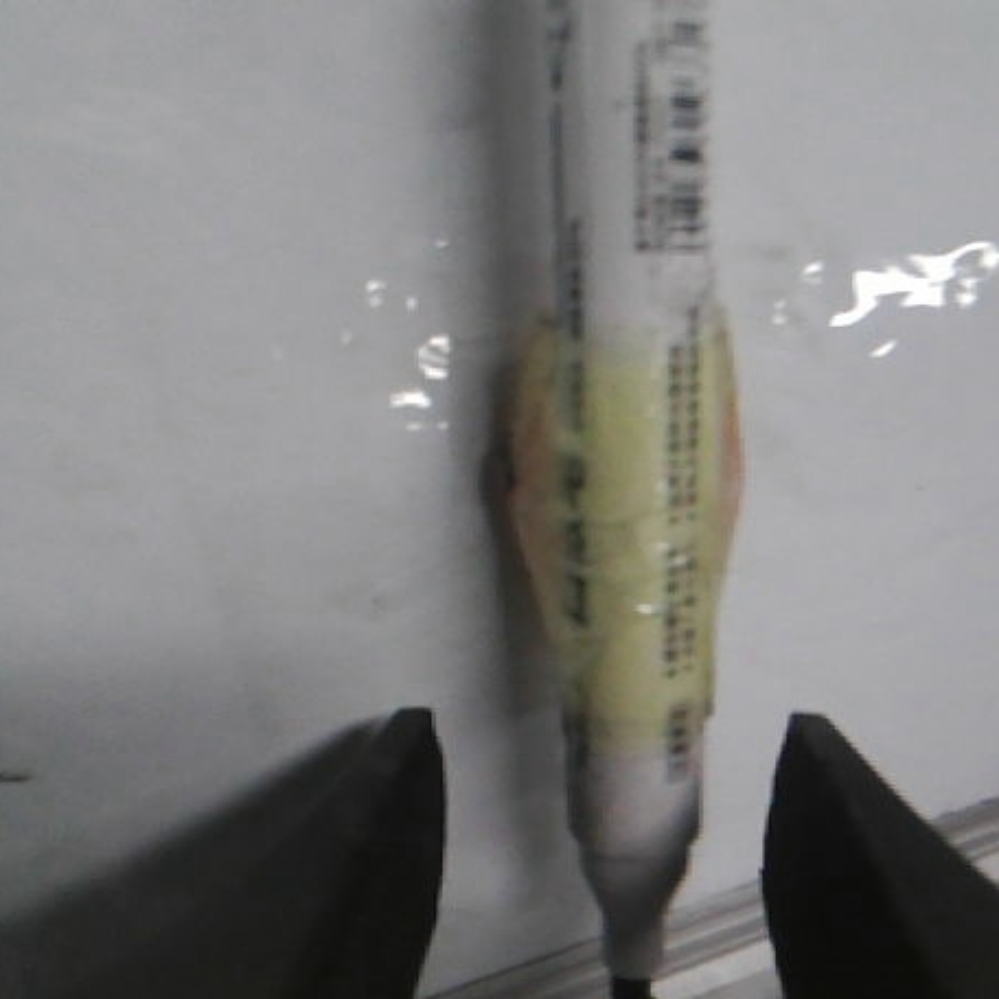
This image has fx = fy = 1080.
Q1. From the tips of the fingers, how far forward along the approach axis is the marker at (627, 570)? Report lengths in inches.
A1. About 0.6 inches along the axis.

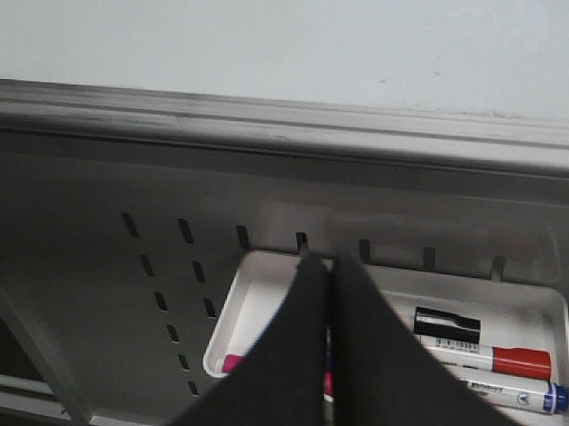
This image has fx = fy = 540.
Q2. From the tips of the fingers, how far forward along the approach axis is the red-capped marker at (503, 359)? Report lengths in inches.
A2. About 5.7 inches along the axis.

